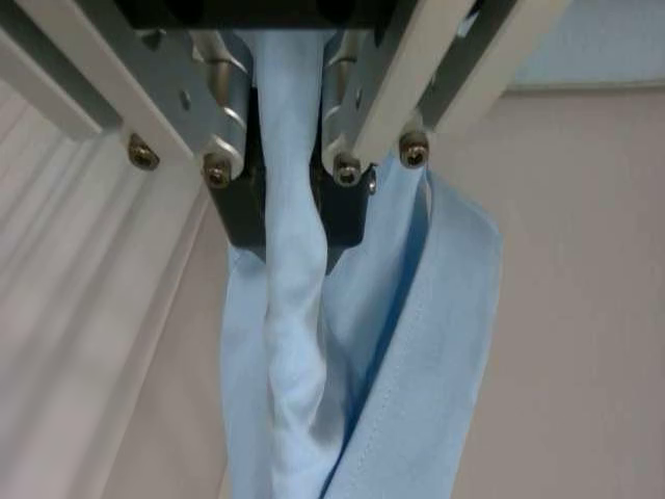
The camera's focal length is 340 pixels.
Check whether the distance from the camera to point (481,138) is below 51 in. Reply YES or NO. YES
